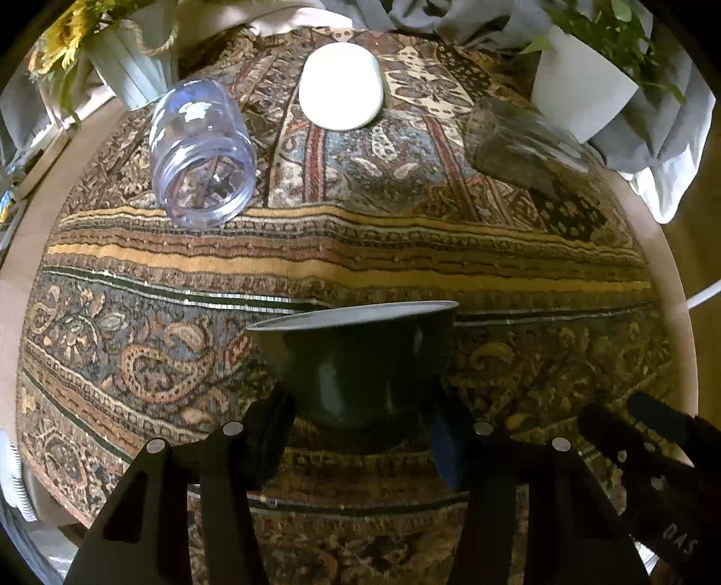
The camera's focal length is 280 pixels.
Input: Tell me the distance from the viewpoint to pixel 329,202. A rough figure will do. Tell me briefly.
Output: Approximately 16 centimetres.
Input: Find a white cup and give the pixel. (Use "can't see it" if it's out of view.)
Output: 340,86
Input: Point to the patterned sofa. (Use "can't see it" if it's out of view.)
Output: can't see it
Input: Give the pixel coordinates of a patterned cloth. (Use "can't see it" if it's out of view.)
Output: 316,252
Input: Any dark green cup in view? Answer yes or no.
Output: yes
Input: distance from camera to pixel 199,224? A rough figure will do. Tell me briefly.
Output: About 14 centimetres.
